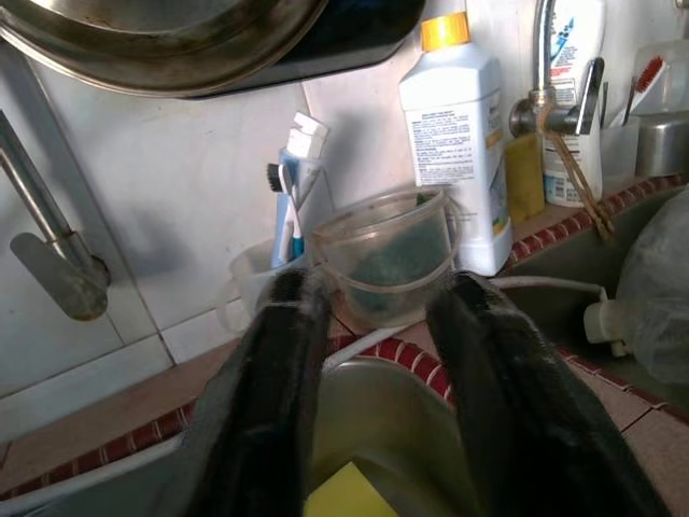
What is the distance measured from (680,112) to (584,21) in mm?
211

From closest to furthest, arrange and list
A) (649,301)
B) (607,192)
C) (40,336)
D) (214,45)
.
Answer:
1. (214,45)
2. (40,336)
3. (649,301)
4. (607,192)

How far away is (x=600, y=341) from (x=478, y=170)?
26.2 centimetres

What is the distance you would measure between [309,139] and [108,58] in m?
0.138

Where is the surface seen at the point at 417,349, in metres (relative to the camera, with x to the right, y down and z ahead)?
(0.056, 0.073, 0.340)

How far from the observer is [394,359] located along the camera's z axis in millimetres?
347

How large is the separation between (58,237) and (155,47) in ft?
0.482

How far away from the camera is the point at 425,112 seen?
14.58 inches

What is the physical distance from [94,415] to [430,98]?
38.6 cm

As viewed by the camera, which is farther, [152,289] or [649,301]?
[649,301]

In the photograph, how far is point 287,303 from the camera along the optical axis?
0.275 ft

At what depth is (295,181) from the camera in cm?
31.9

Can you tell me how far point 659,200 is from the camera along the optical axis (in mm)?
533

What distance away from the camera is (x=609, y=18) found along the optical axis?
530 millimetres

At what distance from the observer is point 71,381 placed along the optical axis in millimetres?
361

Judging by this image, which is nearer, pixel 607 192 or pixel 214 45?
pixel 214 45

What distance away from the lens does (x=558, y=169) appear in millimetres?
506

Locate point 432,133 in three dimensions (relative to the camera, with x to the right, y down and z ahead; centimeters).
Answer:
(7.5, -10.8, 37.5)

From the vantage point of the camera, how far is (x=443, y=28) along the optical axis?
35.2 cm

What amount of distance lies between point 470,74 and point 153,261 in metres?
0.304

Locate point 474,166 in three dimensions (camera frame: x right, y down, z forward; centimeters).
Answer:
(11.0, -7.8, 37.0)

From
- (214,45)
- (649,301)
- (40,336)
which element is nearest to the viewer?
(214,45)

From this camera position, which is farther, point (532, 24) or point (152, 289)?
point (532, 24)
